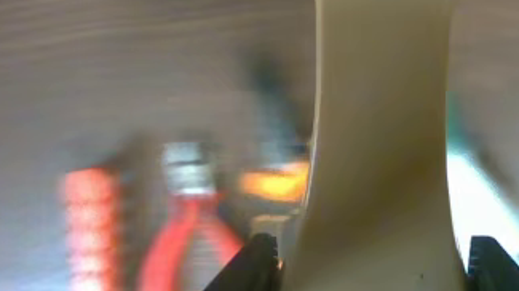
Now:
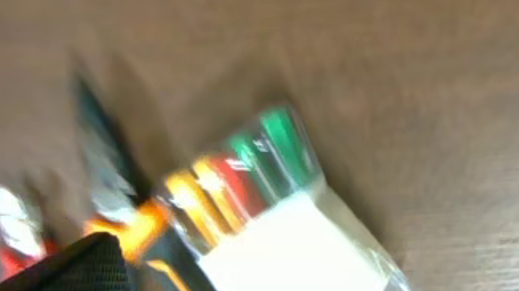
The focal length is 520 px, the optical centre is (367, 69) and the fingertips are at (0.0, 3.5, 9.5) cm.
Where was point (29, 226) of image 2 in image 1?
[197, 176]
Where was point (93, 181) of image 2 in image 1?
[261, 135]
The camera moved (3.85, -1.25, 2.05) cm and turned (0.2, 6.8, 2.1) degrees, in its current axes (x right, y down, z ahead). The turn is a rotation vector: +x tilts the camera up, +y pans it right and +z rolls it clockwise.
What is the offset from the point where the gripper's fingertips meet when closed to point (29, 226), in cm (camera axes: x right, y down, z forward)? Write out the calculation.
In image 1: (197, 176)
Lens distortion: small
Without the rotation = (197, 176) rotated by (-0.2, -6.8, -2.1) degrees = (130, 191)
Disparity in x = 130 - 29 = 101 px
Pixels from centre = 130 - 367 = -237 px
Depth = (focal length * move right - pixels from centre * move ahead) / disparity = (520 * 3.85 - (-237) * 2.05) / 101 = (2002 - (-485.85)) / 101 = 2487.85 / 101 = 24.6 cm
Right of the camera: about -16.2 cm
Down from the camera: about 7.5 cm
From the fingertips = (right, down, depth) - fingertips = (-16.2, 7.5, 24.6) - (0.0, 3.5, 9.5) = (-16.2, 4.0, 15.1) cm
Is that point where the fingertips would close? no
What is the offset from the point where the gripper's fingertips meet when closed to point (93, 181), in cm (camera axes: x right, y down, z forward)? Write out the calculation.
In image 1: (261, 135)
Lens distortion: small
Without the rotation = (261, 135) rotated by (-0.2, -6.8, -2.1) degrees = (197, 144)
Disparity in x = 197 - 93 = 104 px
Pixels from centre = 197 - 367 = -170 px
Depth = (focal length * move right - pixels from centre * move ahead) / disparity = (520 * 3.85 - (-170) * 2.05) / 104 = (2002 - (-348.5)) / 104 = 2350.5 / 104 = 22.6 cm
Right of the camera = (x - centre x) * depth / focal length = (93 - 367) * 22.6 / 520 = -11.9 cm
Down from the camera = (y - centre y) * depth / focal length = (181 - 69) * 22.6 / 520 = 4.9 cm
From the fingertips = (right, down, depth) - fingertips = (-11.9, 4.9, 22.6) - (0.0, 3.5, 9.5) = (-11.9, 1.4, 13.1) cm
Is that point where the fingertips would close? no
